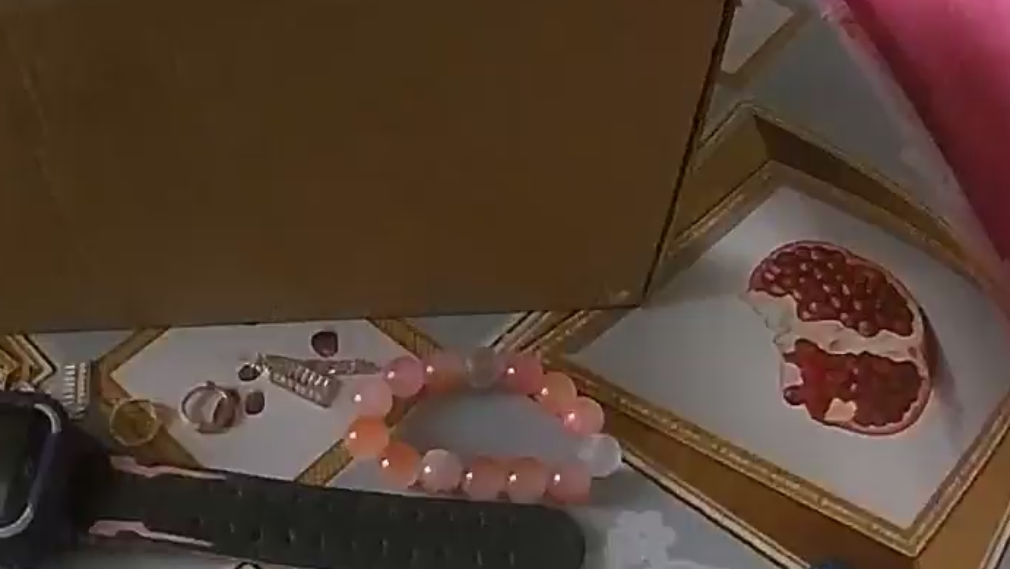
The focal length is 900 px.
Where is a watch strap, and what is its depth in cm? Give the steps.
Location: (266, 521)
Endpoints: (89, 500), (585, 555)
Apparent span = √((585 - 89)² + (555 - 500)²) = 499 px
True span ≈ 11.2 cm
Depth = focal length · true span / apparent span = 900 · 11.2 / 499 = 20.2 cm
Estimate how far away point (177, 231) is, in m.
0.201
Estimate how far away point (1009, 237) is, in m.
0.294
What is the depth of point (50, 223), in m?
0.195
